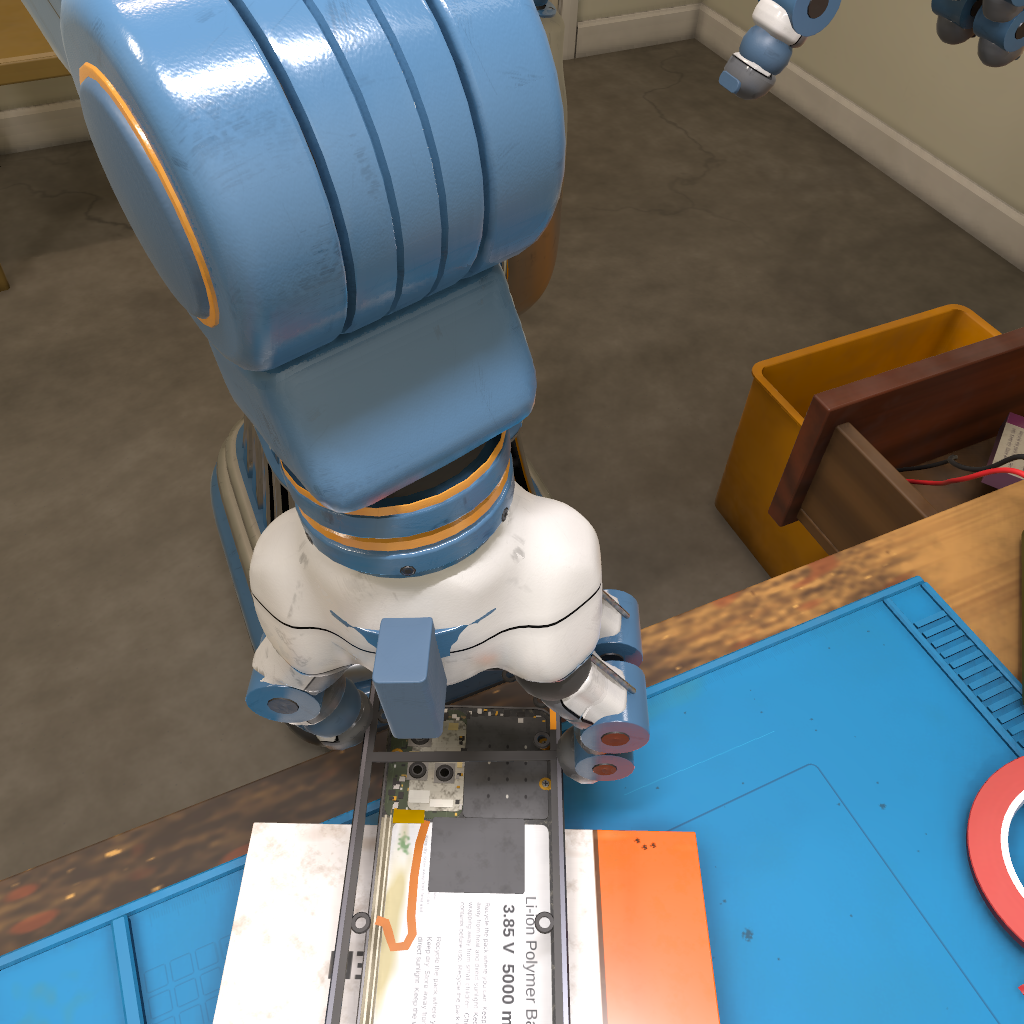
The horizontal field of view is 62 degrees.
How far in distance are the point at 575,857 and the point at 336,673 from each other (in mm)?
125

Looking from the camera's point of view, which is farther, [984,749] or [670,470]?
[670,470]

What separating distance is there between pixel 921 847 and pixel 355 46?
36.1 cm

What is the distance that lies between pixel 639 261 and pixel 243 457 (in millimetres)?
1111

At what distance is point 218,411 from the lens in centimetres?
158.9

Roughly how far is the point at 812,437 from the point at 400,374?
0.478 metres

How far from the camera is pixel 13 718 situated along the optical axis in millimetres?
1185

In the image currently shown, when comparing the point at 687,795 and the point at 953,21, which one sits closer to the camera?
the point at 687,795

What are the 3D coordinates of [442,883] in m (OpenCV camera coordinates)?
(-0.026, 0.139, 0.320)

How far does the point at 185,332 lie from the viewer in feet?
5.692

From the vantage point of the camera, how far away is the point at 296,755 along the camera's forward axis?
1.161 m

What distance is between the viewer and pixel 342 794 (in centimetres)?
36.4

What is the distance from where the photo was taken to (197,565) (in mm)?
1361

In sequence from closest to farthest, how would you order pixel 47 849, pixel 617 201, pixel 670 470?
1. pixel 47 849
2. pixel 670 470
3. pixel 617 201

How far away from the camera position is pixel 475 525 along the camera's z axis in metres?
0.217

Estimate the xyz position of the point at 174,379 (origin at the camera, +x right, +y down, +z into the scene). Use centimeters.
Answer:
(-64.8, -25.5, 164.3)

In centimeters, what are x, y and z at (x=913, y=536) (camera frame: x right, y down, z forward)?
(21.8, 1.3, 46.5)

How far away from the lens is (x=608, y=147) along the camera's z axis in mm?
2278

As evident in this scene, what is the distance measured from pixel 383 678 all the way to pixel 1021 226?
2.180 meters

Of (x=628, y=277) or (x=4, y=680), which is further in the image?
(x=628, y=277)

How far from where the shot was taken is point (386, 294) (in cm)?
15.7

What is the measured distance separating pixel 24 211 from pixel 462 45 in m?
2.273

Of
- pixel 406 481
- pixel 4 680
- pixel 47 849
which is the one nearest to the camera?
pixel 406 481
